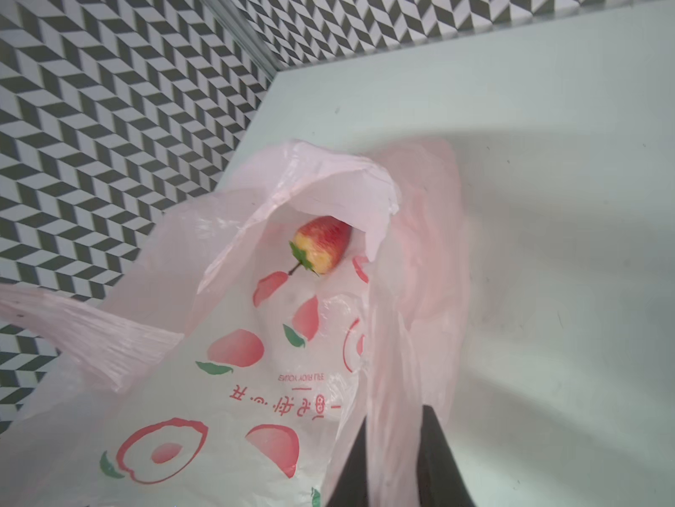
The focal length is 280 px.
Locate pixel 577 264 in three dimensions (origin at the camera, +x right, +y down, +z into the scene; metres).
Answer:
(0.182, 0.008, 0.192)

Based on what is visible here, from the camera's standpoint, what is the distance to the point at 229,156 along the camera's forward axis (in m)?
0.643

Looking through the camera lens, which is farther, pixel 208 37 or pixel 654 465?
pixel 208 37

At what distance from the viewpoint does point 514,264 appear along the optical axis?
0.217 metres

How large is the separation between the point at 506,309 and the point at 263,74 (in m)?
0.673

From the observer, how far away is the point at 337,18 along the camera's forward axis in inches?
17.92

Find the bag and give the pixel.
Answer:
[218, 395]

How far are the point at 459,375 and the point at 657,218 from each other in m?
0.178

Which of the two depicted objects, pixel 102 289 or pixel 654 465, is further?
pixel 102 289

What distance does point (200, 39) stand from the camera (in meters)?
0.579

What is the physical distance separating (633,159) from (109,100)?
69.1cm

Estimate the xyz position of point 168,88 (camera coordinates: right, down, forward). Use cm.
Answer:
(-29.9, -27.7, 55.6)

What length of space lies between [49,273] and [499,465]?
65.2cm

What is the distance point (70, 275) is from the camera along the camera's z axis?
521mm

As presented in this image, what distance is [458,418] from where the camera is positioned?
205 mm

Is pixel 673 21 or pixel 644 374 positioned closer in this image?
pixel 644 374

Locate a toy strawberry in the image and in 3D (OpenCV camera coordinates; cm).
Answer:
(322, 243), at (-1.3, -0.9, 28.6)

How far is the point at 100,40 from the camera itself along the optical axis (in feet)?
1.612

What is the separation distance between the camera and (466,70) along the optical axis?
0.320 m
